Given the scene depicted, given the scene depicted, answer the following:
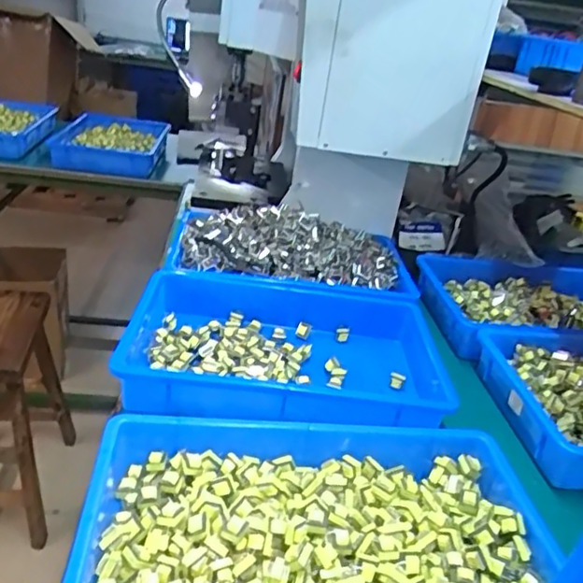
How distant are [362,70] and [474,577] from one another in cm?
59.9

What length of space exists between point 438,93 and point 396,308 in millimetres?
288

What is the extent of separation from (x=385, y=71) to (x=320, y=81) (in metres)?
0.141

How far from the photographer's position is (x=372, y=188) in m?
1.084

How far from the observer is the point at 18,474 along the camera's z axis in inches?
49.50

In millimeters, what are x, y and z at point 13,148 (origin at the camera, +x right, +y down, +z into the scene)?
(-631, -326, 1346)

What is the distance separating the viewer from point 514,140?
1.398 m

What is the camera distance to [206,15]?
4.496 ft

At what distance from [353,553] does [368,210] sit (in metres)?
0.827

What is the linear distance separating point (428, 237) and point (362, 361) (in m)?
0.318

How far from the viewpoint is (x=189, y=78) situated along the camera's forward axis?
1174mm

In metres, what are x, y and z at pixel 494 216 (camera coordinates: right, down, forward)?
(0.388, -0.144, 1.133)

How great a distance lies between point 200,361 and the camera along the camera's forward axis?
2.329ft

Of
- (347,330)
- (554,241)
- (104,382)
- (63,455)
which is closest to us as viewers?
(347,330)

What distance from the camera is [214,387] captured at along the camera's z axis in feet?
1.995

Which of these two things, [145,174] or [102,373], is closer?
[145,174]

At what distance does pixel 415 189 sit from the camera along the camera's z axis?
4.126ft

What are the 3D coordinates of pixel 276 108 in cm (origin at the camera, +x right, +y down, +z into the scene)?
(-3.6, -43.1, 140.0)

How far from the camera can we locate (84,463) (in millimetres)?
1474

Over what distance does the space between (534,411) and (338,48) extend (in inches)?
20.86

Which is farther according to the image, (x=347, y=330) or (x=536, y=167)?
(x=536, y=167)

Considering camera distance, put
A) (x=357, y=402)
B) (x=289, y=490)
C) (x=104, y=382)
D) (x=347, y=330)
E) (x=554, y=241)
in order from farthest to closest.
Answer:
(x=104, y=382)
(x=554, y=241)
(x=347, y=330)
(x=357, y=402)
(x=289, y=490)

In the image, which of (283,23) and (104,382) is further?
(104,382)
